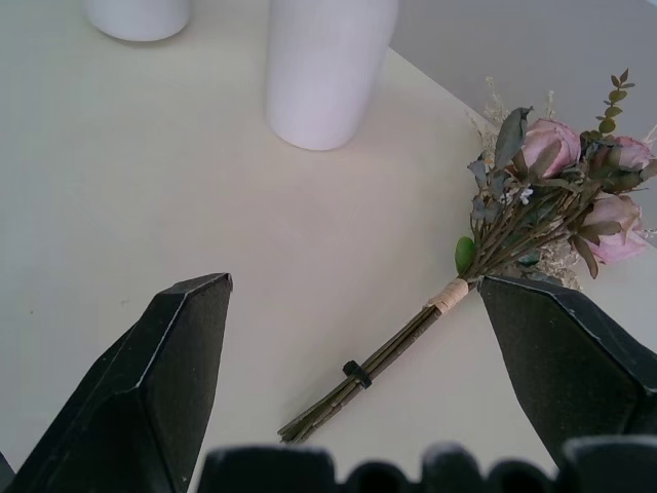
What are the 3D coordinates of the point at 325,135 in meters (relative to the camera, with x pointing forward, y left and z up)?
(0.302, -0.002, 0.082)

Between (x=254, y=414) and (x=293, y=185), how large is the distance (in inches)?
6.35

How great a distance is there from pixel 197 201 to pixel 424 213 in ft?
0.56

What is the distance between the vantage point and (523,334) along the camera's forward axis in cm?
8.4

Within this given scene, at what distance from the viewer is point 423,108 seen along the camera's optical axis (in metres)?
0.39

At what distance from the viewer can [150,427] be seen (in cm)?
6.0

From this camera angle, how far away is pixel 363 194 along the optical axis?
1.036ft

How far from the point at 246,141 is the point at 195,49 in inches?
4.25

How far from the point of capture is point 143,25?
0.31 m

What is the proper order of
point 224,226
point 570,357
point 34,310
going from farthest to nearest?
point 224,226
point 34,310
point 570,357

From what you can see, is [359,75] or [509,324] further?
[359,75]

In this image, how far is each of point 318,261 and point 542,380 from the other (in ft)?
0.67

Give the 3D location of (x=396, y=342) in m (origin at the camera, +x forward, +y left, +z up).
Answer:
(0.241, -0.044, -0.057)

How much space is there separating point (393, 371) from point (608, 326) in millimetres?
191

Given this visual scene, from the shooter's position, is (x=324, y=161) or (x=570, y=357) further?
(x=324, y=161)

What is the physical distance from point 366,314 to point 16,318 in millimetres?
198

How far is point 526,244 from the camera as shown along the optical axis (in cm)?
26.7

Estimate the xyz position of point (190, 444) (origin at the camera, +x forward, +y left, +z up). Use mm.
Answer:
(72, 24, -36)

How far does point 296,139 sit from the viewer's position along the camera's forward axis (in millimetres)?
306

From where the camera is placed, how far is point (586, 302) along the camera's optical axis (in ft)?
0.24

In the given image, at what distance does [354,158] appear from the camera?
1.090ft

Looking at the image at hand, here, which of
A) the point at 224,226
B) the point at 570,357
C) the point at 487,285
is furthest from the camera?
the point at 224,226

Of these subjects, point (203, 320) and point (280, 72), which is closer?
point (203, 320)
